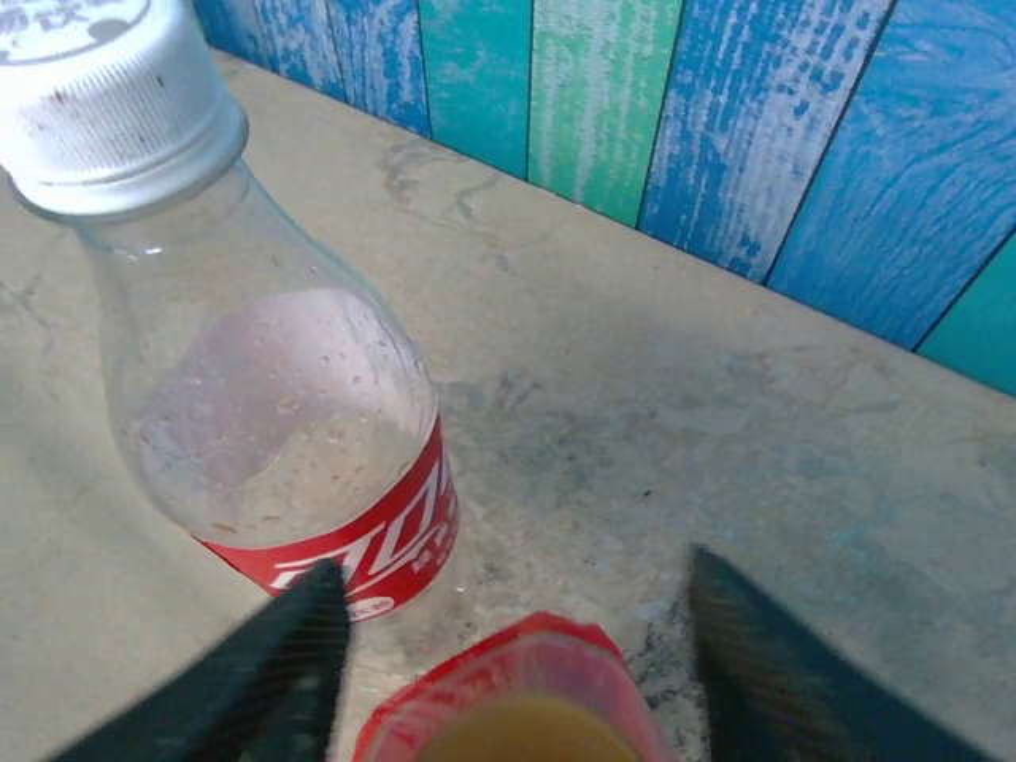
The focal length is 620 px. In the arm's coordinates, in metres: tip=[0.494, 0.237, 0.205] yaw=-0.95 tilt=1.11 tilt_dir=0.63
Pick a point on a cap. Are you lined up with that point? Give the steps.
Cap: at (121, 118)
Going straight down, the gripper lands at: (523, 734)
Gap right in the image ≈ -0.046 m
Gap up in the image ≈ 0.038 m
Image right, in the arm's axes = (cos(yaw), sin(yaw)) = (cos(-0.95), sin(-0.95)) = (0.582, -0.813)
Image up, in the arm's axes = (-sin(yaw), cos(yaw)) = (0.813, 0.582)
Move = gap right · image right + gap up · image up = -0.046 · (0.582, -0.813) + 0.038 · (0.813, 0.582) = (0.004, 0.060) m
Goal = tip + move = (0.494, 0.237) + (0.004, 0.060) = (0.498, 0.297) m
Length of the move = √(0.004² + 0.060²) = 0.060 m
Lined up (within 0.02 m)? 0.060 ≥ 0.02, so no
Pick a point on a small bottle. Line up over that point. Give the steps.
Small bottle: at (273, 404)
Going straight down, the gripper lands at: (523, 734)
Gap right in the image ≈ -0.047 m
Gap up in the image ≈ 0.035 m
Image right, in the arm's axes = (cos(yaw), sin(yaw)) = (cos(-0.95), sin(-0.95)) = (0.582, -0.813)
Image up, in the arm's axes = (-sin(yaw), cos(yaw)) = (0.813, 0.582)
Move = gap right · image right + gap up · image up = -0.047 · (0.582, -0.813) + 0.035 · (0.813, 0.582) = (0.001, 0.059) m
Goal = tip + move = (0.494, 0.237) + (0.001, 0.059) = (0.495, 0.296) m
Length of the move = √(0.001² + 0.059²) = 0.059 m
Lined up before moving (within 0.02 m)? 0.059 ≥ 0.02, so no
